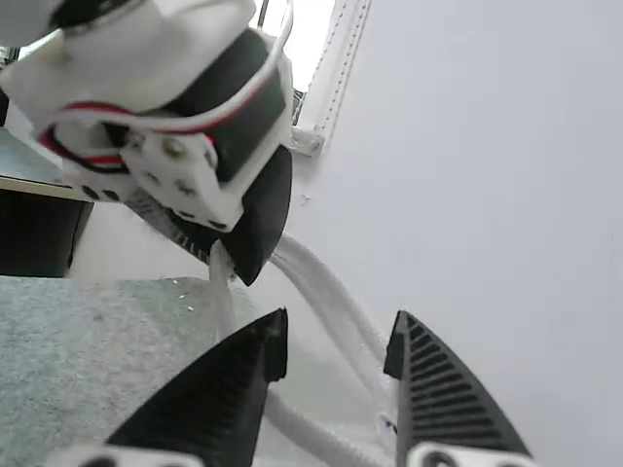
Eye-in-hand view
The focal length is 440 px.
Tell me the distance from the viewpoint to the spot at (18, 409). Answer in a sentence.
Measured from the camera, the spot at (18, 409) is 315 millimetres away.
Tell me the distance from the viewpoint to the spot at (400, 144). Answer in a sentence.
Measured from the camera, the spot at (400, 144) is 504 millimetres away.
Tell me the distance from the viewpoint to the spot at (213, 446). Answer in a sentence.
Measured from the camera, the spot at (213, 446) is 79 millimetres away.
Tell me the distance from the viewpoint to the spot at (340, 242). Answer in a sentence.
Measured from the camera, the spot at (340, 242) is 554 millimetres away.
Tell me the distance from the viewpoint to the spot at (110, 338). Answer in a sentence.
Measured from the camera, the spot at (110, 338) is 439 millimetres away.
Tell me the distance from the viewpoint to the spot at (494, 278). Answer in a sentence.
Measured from the camera, the spot at (494, 278) is 429 millimetres away.
